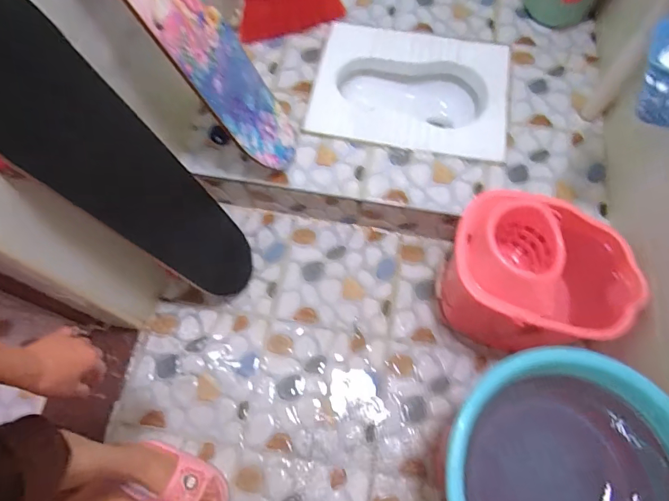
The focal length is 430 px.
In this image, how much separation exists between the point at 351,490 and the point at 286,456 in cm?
16.1

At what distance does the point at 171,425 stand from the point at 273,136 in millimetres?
719

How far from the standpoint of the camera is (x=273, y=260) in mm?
1151

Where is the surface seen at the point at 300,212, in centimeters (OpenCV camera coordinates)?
(-9.6, -10.6, 119.6)

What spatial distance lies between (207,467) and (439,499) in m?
0.505

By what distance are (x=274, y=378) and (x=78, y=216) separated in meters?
0.567

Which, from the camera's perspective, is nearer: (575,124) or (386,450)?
(386,450)

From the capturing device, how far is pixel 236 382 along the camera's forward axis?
102.5 cm

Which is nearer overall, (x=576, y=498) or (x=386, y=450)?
(x=576, y=498)

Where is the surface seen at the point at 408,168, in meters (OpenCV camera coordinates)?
(0.193, -0.214, 1.104)

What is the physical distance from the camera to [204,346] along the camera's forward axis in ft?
3.514

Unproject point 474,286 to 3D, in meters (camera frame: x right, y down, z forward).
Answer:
(0.267, 0.069, 0.811)

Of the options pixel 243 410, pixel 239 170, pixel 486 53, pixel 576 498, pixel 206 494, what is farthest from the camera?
pixel 486 53

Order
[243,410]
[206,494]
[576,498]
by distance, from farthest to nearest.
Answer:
[243,410], [206,494], [576,498]

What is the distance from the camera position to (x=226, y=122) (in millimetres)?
902

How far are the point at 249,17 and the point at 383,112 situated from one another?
474mm

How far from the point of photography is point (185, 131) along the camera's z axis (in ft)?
3.789

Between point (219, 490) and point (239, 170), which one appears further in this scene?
point (239, 170)

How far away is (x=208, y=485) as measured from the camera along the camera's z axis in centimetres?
90.2

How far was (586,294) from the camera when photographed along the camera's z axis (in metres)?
0.900

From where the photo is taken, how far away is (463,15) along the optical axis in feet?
4.124

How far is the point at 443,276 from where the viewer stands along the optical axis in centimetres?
104.4
